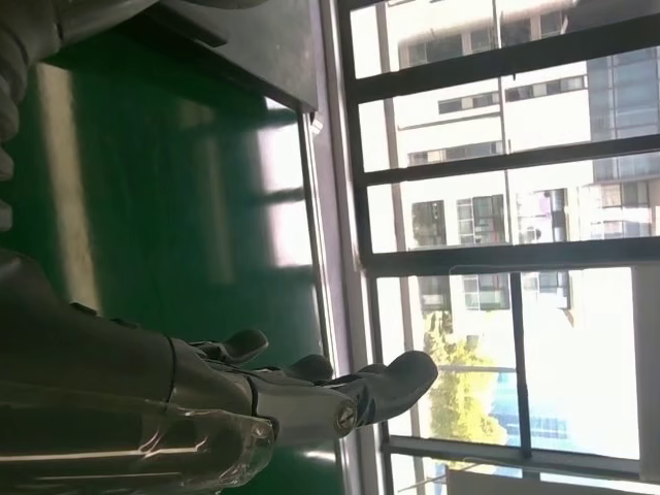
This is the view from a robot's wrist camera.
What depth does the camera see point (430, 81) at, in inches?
100.0 inches.
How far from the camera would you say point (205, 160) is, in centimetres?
62.8 centimetres.
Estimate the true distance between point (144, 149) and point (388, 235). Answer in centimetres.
227.7 centimetres.
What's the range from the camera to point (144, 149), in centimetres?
52.2 centimetres.
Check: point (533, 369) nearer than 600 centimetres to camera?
Yes.
